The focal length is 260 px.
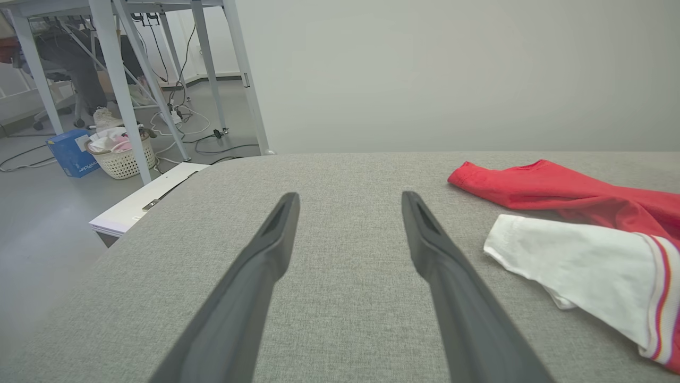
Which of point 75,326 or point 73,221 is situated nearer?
point 75,326

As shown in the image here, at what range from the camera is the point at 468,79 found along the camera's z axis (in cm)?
55.9

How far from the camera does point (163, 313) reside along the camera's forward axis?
0.712 feet

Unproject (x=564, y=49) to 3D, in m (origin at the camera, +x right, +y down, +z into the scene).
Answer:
(0.452, -0.268, 0.497)

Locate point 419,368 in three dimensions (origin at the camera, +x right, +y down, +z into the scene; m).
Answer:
(0.054, 0.123, 0.169)

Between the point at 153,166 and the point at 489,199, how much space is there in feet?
4.732

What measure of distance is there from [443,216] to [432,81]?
405mm

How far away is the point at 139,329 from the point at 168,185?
0.665 m

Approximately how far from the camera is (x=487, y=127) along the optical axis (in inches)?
24.02

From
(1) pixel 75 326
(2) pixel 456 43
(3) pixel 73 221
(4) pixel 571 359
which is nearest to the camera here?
(4) pixel 571 359

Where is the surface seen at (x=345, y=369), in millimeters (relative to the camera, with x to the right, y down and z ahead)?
(5, 126, 172)

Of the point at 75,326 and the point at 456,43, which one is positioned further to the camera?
the point at 456,43

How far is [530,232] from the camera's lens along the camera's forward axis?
214 mm

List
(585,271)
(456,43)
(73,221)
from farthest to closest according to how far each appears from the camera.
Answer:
(73,221) > (456,43) > (585,271)

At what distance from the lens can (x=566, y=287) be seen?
0.626ft

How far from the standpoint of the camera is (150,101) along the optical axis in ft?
7.180

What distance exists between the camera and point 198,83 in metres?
2.863

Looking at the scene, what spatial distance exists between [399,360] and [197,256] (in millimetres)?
216

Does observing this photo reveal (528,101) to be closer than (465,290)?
No

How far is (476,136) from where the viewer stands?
62.7cm

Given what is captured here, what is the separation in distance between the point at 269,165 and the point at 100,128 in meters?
1.893

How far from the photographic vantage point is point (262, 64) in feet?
2.013

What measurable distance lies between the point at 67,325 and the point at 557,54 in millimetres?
838
